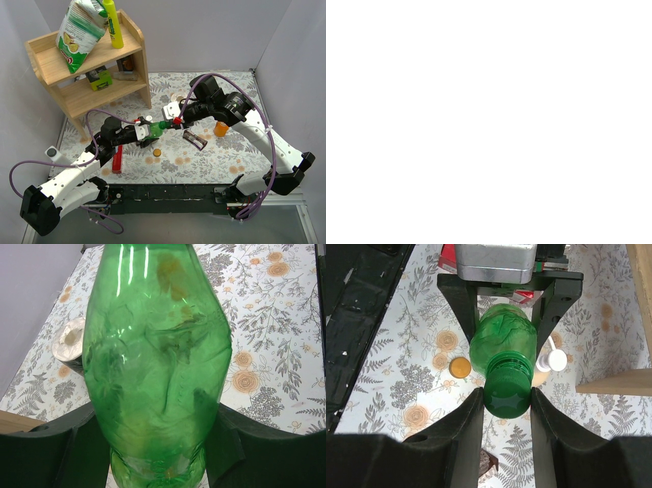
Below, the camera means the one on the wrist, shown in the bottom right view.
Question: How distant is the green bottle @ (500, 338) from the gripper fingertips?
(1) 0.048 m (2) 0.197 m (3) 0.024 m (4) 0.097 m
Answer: (1)

